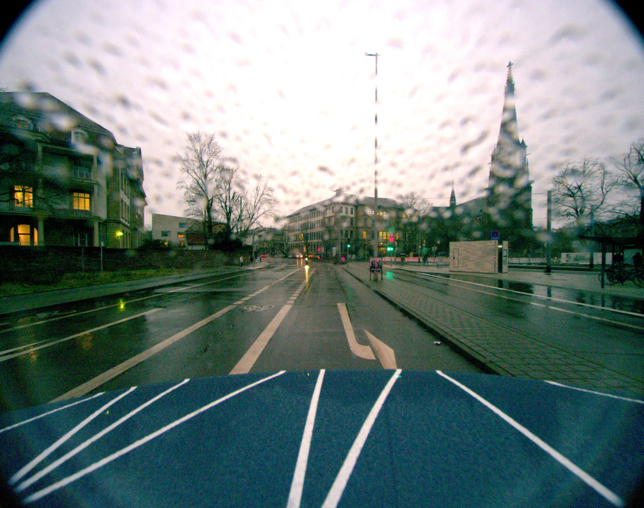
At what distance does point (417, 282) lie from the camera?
1364 centimetres

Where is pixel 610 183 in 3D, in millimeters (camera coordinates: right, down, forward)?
(52393, -13333, 41276)

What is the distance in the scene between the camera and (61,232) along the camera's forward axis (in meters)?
28.4

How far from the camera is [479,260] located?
19307 millimetres

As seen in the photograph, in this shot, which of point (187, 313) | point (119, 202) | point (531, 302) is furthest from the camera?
point (119, 202)

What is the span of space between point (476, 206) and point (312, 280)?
41.5ft

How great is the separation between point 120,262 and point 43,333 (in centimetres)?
2186

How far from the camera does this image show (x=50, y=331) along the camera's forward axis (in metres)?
5.51

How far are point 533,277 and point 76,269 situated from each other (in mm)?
38274

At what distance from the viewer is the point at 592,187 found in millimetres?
45376

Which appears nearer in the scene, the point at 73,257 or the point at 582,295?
the point at 582,295

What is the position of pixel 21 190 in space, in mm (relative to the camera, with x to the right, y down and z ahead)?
(-28966, -6359, 21708)

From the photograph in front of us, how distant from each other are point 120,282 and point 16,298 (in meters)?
4.44

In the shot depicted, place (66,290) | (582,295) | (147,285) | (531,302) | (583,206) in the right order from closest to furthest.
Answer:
(531,302), (582,295), (66,290), (147,285), (583,206)

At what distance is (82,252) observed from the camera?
20568 mm

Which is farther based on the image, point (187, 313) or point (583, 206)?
point (583, 206)

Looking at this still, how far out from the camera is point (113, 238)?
102 feet

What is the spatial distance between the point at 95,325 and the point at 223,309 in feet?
10.2

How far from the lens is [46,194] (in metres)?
27.7

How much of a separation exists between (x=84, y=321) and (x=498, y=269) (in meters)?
24.3

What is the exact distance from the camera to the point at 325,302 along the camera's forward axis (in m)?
8.08

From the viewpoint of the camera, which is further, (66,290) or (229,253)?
(229,253)

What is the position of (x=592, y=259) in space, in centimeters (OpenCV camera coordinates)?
(3700, 47, 3113)
